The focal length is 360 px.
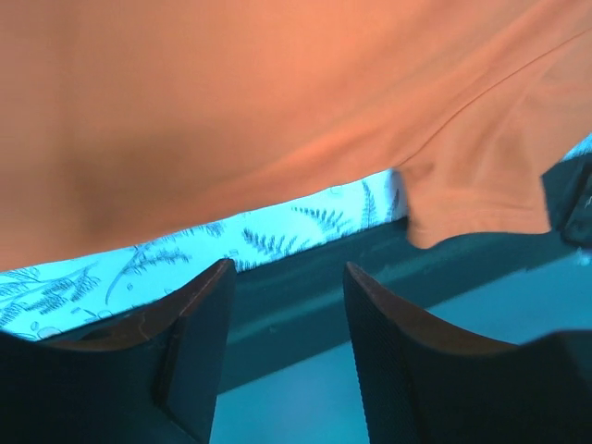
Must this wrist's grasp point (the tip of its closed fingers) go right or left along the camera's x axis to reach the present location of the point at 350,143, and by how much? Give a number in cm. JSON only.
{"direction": "right", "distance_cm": 3.3}

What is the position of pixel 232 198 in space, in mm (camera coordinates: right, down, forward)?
(-28, -13, 182)

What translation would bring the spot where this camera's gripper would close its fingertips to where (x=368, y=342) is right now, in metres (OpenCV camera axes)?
(0.023, 0.013, -0.053)

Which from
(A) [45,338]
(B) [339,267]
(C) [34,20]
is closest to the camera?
(C) [34,20]

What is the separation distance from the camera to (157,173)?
0.526 ft

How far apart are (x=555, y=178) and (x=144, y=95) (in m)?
0.293

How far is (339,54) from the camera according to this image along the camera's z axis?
156mm

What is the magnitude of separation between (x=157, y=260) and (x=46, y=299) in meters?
0.057

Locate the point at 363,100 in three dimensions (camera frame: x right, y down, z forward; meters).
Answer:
(0.036, -0.060, 0.174)

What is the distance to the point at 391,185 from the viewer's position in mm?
215

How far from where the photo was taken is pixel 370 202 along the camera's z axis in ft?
0.712

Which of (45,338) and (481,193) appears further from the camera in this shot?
(481,193)

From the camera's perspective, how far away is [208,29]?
0.439 ft

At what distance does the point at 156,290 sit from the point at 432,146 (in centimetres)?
17.6

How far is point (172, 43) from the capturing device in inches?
5.21

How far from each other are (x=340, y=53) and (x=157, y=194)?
0.338 feet

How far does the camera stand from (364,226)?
0.228m

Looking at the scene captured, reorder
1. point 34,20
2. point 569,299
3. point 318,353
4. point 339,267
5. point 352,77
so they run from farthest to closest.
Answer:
point 569,299 → point 318,353 → point 339,267 → point 352,77 → point 34,20

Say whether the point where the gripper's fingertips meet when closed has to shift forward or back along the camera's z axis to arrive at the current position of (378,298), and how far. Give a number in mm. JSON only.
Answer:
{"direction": "back", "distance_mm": 49}

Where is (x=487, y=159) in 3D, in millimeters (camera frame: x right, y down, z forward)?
(128, -42, 231)

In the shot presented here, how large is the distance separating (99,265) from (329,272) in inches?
5.44

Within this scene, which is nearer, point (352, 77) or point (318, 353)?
point (352, 77)

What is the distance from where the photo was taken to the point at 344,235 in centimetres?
22.7

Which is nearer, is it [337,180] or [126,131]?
[126,131]

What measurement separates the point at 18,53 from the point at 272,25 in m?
0.088

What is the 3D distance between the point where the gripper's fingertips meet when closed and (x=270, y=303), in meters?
0.099

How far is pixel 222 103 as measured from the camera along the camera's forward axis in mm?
152
